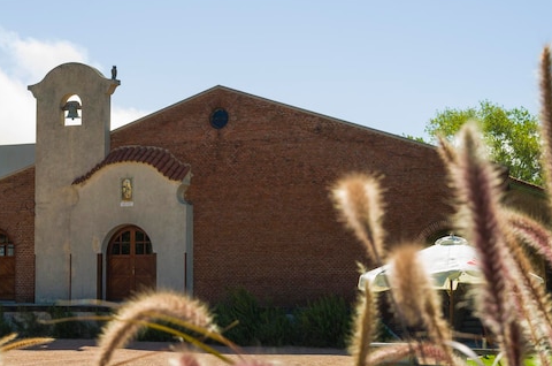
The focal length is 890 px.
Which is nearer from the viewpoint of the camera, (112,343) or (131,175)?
(112,343)

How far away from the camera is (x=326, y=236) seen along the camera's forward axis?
79.4 ft

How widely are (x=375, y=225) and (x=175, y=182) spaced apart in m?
22.7

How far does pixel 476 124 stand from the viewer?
1.13 meters

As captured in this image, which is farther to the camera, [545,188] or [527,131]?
[527,131]

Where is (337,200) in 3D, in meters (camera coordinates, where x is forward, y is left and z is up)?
(1.35, -0.09, -0.03)

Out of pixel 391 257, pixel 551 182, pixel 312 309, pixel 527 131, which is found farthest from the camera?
pixel 527 131

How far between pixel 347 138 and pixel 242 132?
303cm

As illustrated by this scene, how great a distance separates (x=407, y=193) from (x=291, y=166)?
3.32m

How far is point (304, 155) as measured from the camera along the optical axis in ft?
80.3

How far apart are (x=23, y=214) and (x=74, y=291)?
10.8 feet

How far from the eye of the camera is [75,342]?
2049cm

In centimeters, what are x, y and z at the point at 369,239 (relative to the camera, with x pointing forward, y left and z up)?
(128, -13, -8)

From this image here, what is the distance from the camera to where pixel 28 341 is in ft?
9.04

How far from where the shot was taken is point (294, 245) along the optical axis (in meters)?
24.4

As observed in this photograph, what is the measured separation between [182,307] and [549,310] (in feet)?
2.01

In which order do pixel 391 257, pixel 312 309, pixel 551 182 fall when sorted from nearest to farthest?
1. pixel 391 257
2. pixel 551 182
3. pixel 312 309

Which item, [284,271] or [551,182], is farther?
[284,271]

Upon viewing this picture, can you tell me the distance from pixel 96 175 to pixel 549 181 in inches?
945

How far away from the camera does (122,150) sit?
81.6 feet

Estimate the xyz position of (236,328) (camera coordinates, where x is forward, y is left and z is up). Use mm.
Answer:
(20019, 891, -3264)

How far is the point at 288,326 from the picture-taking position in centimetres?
1975

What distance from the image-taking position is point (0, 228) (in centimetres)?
2673
